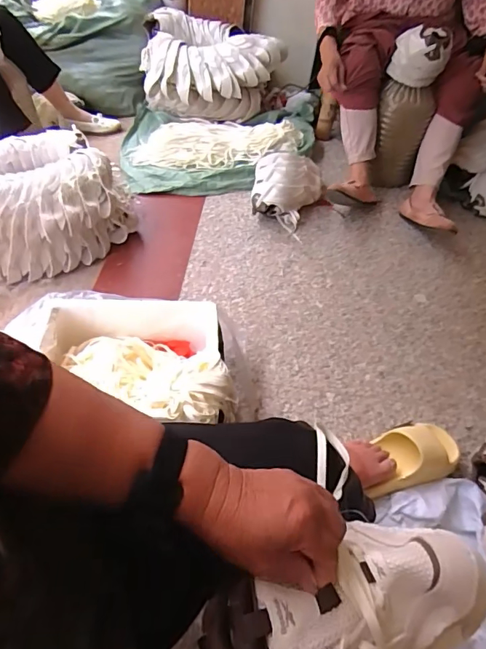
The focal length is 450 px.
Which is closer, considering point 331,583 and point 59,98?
point 331,583

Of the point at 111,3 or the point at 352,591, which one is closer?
the point at 352,591

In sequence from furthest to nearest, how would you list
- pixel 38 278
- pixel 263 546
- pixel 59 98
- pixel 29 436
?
pixel 59 98 > pixel 38 278 > pixel 263 546 > pixel 29 436

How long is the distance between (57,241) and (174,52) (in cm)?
94.0

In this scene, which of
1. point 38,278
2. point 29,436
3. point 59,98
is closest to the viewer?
point 29,436

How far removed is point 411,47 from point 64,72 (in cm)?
138.1

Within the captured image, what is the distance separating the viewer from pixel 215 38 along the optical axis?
1.60m

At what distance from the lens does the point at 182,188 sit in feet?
4.63

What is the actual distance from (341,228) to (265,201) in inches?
10.29

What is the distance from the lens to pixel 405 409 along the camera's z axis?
1004mm

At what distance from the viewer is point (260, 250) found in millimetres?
1278

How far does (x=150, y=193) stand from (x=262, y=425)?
1.08 meters

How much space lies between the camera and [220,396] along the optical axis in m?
0.79

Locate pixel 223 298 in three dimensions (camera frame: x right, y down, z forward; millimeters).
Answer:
(-50, -71, 1159)

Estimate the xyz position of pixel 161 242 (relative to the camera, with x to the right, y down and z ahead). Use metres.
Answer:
(-0.230, -0.236, 1.266)

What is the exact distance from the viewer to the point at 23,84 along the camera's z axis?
151.1 cm

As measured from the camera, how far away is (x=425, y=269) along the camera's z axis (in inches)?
50.02

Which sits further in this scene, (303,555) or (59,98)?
(59,98)

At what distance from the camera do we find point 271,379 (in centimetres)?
102.4

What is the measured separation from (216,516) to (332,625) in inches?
4.89

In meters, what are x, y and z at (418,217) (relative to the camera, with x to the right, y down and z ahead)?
(0.523, -0.324, 1.320)

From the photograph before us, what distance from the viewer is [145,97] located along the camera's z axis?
1.69 m

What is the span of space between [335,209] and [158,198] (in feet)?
1.84
